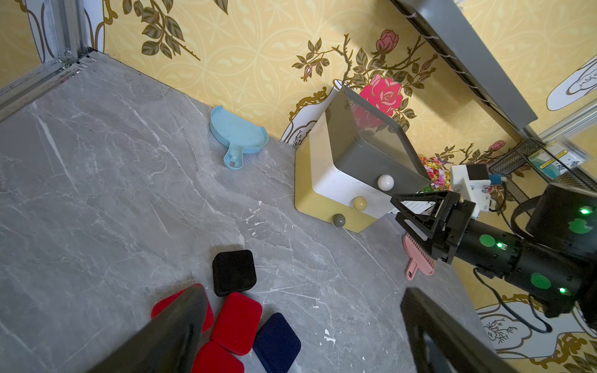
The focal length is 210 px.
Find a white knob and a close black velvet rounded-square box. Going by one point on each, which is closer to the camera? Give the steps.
White knob: at (386, 180), depth ≈ 38.6 cm
Close black velvet rounded-square box: at (235, 276), depth ≈ 30.7 cm
Depths: 30.7 < 38.6
Closer to the camera: close black velvet rounded-square box
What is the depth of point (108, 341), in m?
0.222
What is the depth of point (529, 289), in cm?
24.3
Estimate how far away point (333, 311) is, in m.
0.386
